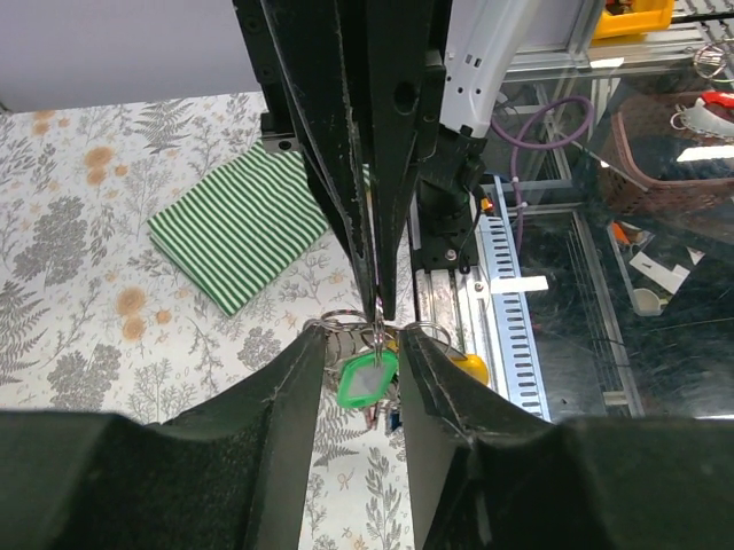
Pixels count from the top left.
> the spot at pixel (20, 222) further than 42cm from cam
Yep
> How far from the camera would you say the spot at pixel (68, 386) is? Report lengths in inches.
Maybe 20.9in.
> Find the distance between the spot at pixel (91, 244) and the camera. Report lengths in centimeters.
Depth: 62.4cm.
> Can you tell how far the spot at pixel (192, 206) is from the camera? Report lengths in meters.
0.616m or so.
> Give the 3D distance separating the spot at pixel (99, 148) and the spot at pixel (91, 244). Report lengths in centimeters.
~18.8cm
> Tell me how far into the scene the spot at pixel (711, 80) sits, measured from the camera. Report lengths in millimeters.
Maybe 684mm.
